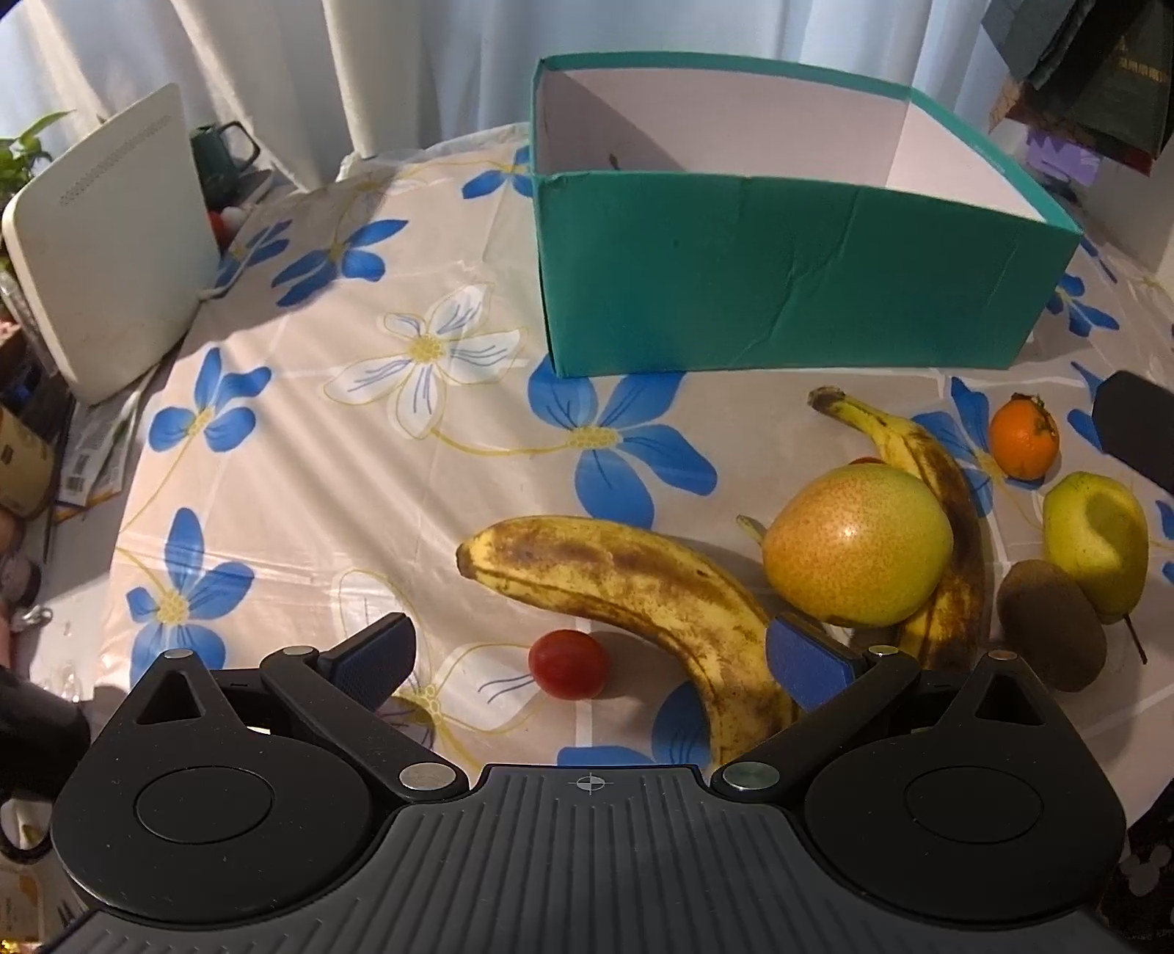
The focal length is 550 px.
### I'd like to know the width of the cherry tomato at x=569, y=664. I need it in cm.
2.9 cm

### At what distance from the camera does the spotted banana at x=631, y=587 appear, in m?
0.178 m

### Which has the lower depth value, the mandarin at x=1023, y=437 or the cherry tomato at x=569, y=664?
the cherry tomato

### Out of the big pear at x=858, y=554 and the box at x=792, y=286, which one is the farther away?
the box

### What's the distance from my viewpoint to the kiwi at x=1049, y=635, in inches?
6.2 in

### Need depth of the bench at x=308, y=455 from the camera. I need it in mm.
250 mm

